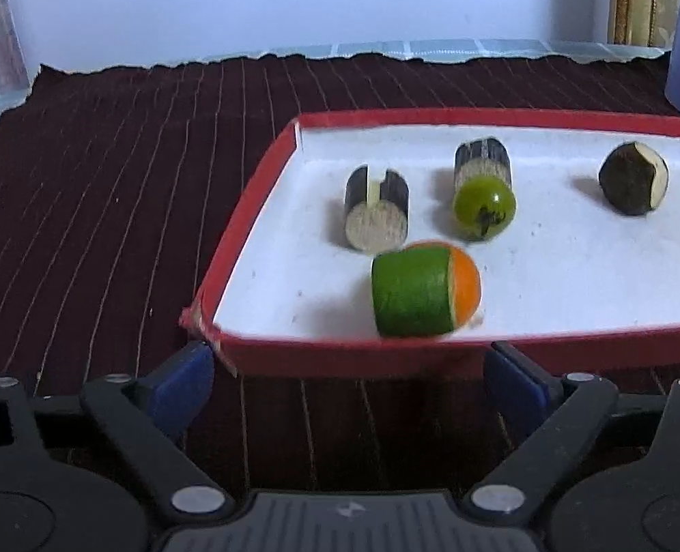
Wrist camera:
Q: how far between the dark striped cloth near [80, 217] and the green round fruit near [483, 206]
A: 260 millimeters
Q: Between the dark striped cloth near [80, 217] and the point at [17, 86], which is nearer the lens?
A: the dark striped cloth near [80, 217]
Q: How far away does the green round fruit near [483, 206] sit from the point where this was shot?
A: 243 millimeters
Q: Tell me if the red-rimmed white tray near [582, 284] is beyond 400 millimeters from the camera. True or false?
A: false
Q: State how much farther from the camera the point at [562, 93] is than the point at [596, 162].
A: 115 millimeters
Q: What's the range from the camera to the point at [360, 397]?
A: 194 millimeters
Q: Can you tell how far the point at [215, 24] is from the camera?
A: 845 millimeters
